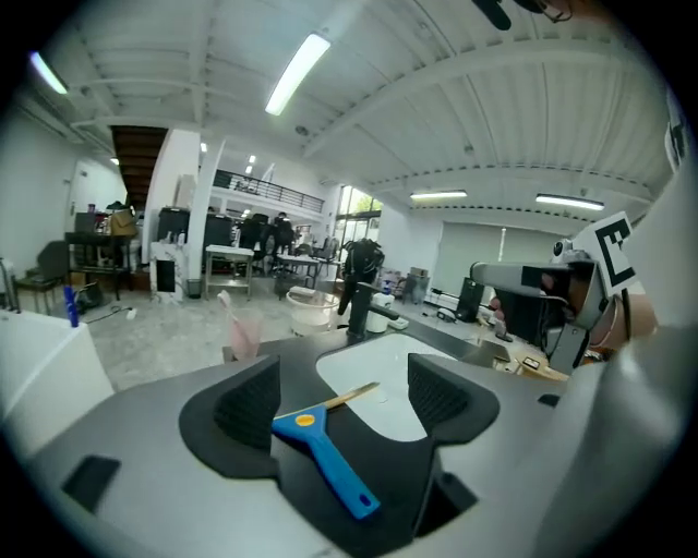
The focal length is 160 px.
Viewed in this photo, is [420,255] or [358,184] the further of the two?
[420,255]

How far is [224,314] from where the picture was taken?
2044 mm

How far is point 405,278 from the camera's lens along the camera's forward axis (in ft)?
16.501

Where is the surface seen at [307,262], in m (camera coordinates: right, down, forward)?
(-0.832, -0.275, 3.301)

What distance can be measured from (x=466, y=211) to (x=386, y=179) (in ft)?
8.380

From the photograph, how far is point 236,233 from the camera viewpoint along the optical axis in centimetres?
282.9

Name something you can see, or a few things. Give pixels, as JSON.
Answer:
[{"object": "squeegee", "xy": [328, 464]}]

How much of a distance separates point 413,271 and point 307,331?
4.337 m

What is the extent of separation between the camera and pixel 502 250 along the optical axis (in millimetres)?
3469

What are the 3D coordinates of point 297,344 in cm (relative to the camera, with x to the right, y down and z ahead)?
(-14.6, 19.9, 44.4)

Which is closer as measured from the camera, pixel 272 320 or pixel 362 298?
pixel 362 298

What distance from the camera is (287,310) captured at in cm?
275.0

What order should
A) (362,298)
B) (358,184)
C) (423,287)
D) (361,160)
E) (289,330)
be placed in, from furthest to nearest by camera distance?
(423,287)
(358,184)
(361,160)
(289,330)
(362,298)

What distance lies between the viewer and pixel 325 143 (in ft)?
7.848

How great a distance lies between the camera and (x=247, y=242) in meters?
2.906

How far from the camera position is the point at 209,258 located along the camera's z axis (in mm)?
2433

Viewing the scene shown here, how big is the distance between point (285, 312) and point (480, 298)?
14.845 ft

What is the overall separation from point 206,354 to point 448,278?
5651 mm
